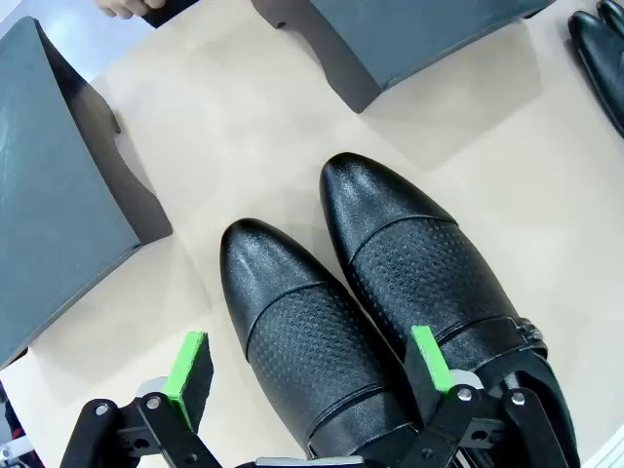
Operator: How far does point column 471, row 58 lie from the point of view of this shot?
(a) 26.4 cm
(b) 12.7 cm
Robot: a
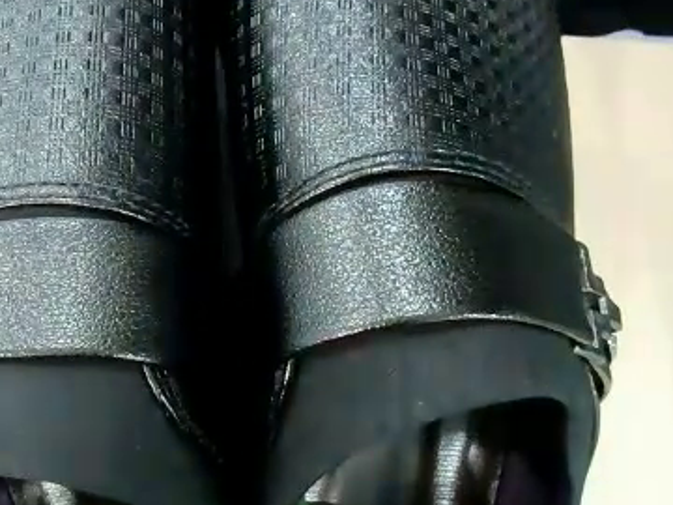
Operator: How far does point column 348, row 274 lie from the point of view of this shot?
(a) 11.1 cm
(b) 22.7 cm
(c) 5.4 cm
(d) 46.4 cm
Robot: a
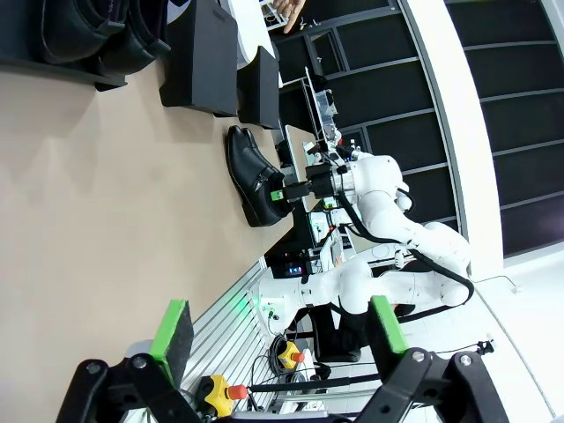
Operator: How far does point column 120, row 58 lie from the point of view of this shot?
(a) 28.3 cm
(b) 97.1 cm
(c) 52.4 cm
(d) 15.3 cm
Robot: a
